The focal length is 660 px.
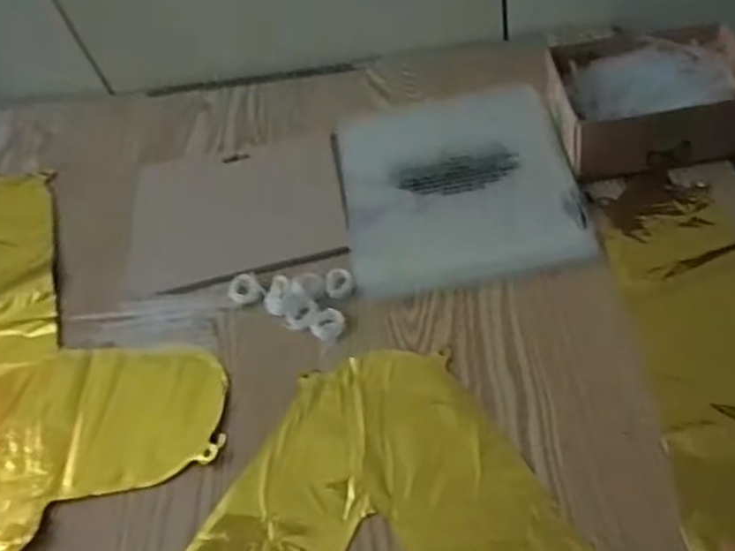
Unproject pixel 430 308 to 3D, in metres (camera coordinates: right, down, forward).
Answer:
(0.056, 0.028, 0.555)

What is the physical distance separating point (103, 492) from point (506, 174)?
0.422 m

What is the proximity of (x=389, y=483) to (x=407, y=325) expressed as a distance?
0.431ft

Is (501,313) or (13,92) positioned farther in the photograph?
(13,92)

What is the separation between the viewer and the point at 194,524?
485mm

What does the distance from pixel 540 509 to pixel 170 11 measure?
0.790m

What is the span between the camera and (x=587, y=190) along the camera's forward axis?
614 mm

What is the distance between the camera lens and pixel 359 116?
719 millimetres

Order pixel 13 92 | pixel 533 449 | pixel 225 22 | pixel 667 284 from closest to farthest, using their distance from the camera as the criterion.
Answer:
pixel 533 449, pixel 667 284, pixel 225 22, pixel 13 92

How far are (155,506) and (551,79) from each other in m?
0.490

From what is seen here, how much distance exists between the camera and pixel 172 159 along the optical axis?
0.748 metres

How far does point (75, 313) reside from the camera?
0.631 metres

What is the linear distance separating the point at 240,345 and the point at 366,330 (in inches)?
4.14

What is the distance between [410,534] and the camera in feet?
1.460

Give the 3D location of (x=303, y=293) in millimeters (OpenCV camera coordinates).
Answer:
(-49, 16, 575)

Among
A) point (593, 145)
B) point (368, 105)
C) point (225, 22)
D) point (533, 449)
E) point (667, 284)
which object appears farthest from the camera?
point (225, 22)

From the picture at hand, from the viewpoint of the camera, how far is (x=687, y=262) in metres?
0.520

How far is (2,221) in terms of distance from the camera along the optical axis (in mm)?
707

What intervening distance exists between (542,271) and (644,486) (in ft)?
0.653

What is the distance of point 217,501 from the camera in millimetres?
493

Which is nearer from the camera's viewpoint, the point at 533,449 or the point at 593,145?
the point at 533,449

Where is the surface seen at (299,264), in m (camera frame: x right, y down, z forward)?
(-0.054, -0.009, 0.599)

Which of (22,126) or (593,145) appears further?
(22,126)
